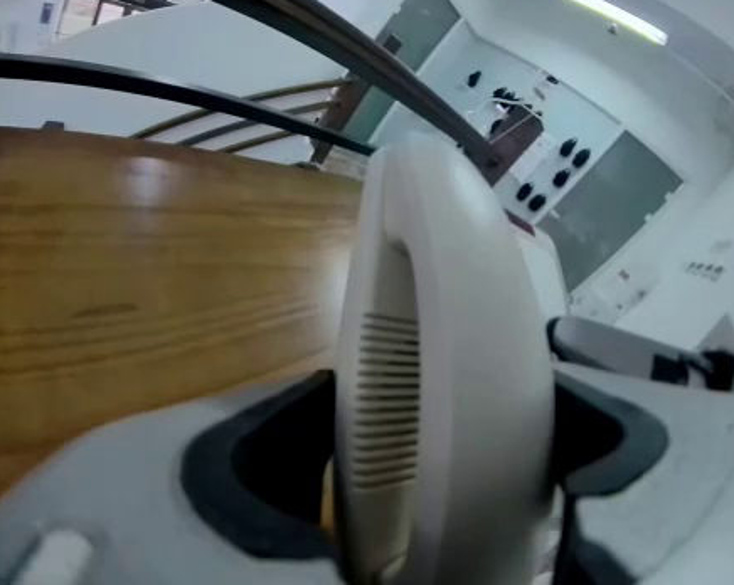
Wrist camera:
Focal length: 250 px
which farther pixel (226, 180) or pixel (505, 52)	Pixel (505, 52)
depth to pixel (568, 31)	63.9 in
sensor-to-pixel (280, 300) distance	14.4 in
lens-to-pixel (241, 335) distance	12.1 in
